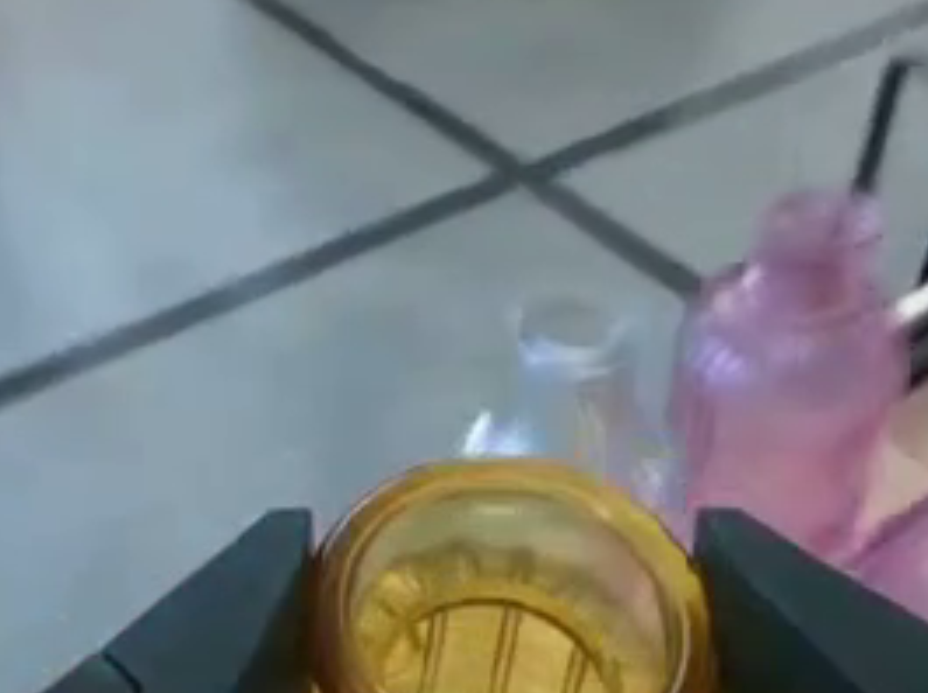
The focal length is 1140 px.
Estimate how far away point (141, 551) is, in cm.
158.0
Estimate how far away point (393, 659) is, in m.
0.102
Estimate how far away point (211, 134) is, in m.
2.476
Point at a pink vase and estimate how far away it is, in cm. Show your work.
Position in the image: (793, 341)
Endpoints: (680, 353), (902, 385)
Apparent span = sqrt((902 - 680)**2 + (385 - 353)**2) = 224 px
Actual span ~ 5.8 cm
Depth = focal length * actual span / apparent span = 1140 * 5.8 / 224 = 29.5 cm
